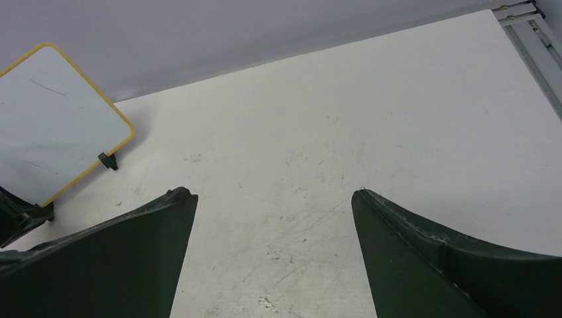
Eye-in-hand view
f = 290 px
Operator: Range to the surface at (541, 150) in cm? Roughly is fine.
Robot: 32
Operator: Range to the surface at (324, 138) in cm? Roughly is fine.
Robot: 43
Operator: Range to the surface at (105, 89) in cm? Roughly is fine.
Robot: 73
Operator: Range to the surface at (537, 59) in cm? Roughly is fine.
Robot: 40
